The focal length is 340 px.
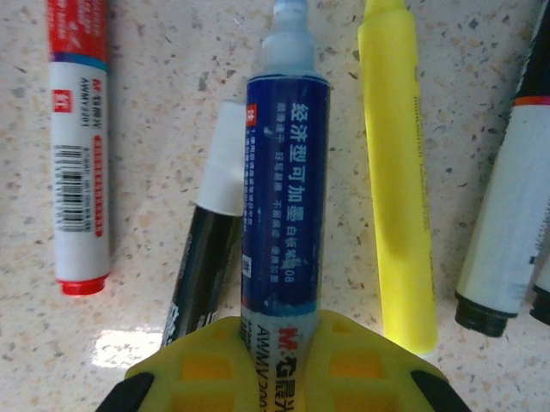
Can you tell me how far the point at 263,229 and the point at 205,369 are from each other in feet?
0.096

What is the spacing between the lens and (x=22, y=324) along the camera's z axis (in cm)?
12.3

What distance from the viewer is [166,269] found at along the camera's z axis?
0.115m

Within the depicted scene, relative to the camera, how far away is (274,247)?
6.8 centimetres

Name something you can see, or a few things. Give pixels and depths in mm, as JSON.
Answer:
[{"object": "blue marker", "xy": [282, 189], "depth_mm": 67}, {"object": "yellow highlighter", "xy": [395, 172], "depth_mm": 92}, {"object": "black-and-white marker", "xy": [210, 257], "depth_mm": 98}, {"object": "red marker", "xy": [79, 146], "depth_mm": 96}, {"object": "white marker", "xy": [503, 223], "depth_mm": 85}]

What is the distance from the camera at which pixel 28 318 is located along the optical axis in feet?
0.401

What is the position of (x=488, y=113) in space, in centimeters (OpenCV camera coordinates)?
(6.3, -2.8, 9.8)

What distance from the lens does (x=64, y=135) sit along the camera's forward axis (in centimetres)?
9.5

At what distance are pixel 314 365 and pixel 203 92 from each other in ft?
0.274

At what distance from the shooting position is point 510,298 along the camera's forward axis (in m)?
0.086

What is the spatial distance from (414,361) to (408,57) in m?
0.074

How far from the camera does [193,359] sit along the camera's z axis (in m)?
0.067

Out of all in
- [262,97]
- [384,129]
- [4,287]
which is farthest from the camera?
[4,287]

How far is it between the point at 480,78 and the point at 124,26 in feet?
0.358

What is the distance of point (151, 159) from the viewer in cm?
11.0

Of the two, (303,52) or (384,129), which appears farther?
(384,129)

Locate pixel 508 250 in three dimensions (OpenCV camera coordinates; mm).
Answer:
(59, 10, 85)

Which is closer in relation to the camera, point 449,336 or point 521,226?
point 521,226
